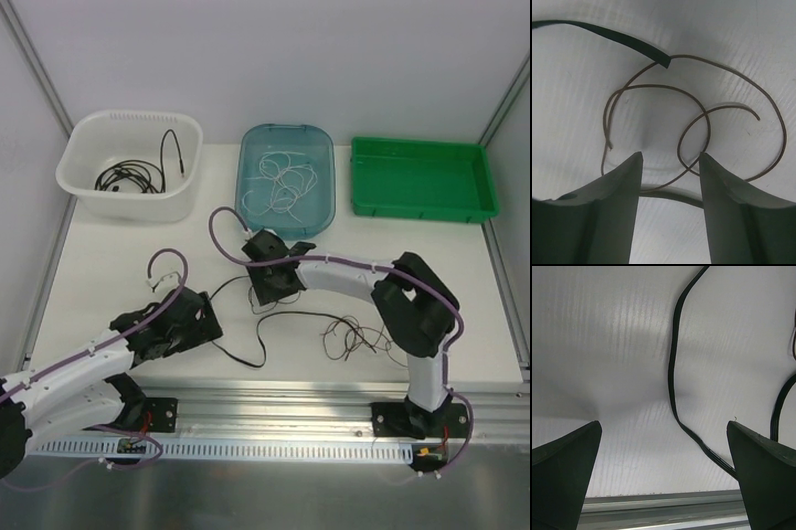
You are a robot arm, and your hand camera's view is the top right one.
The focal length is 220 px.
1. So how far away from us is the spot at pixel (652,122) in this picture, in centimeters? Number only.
14.8
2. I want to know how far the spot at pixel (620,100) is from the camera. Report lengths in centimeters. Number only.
14.3
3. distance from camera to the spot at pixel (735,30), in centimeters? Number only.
12.3
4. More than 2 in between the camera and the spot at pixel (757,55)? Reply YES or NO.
YES.
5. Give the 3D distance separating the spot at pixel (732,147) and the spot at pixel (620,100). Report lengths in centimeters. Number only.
8.4
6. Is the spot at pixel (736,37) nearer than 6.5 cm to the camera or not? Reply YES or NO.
NO.
